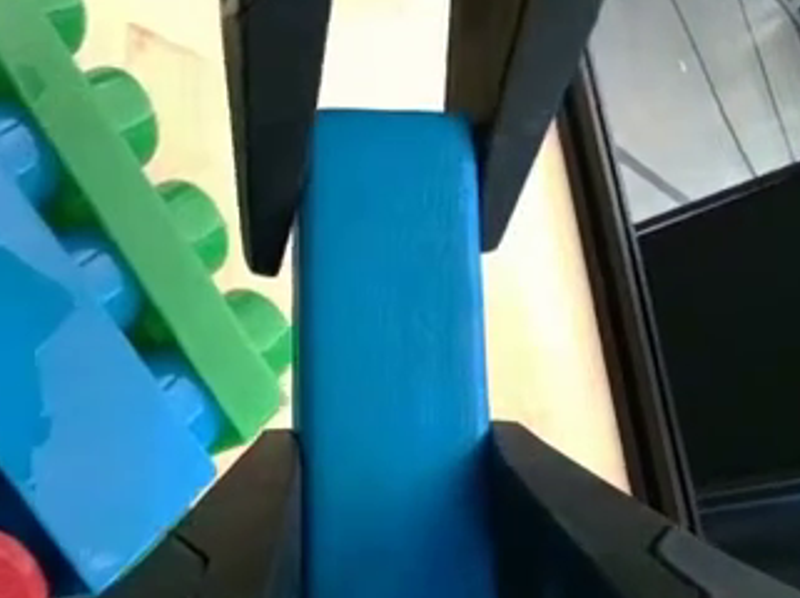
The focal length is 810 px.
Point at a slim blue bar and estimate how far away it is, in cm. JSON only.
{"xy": [390, 374], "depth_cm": 10.1}
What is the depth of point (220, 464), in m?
0.210
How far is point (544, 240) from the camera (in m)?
0.377
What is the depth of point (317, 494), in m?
0.097
